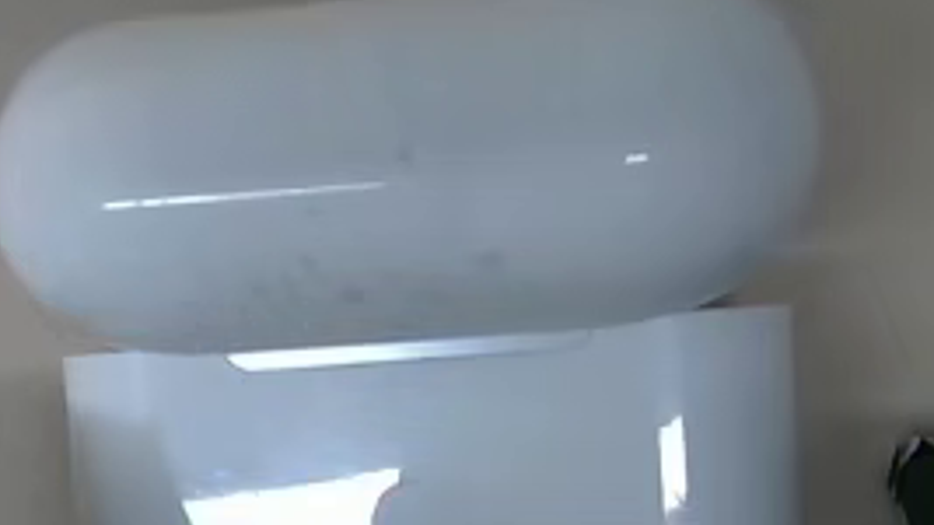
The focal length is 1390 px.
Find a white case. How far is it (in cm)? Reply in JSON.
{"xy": [421, 362], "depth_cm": 8.8}
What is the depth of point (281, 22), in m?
0.081
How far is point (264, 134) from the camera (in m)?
0.079
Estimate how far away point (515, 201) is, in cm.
7.8
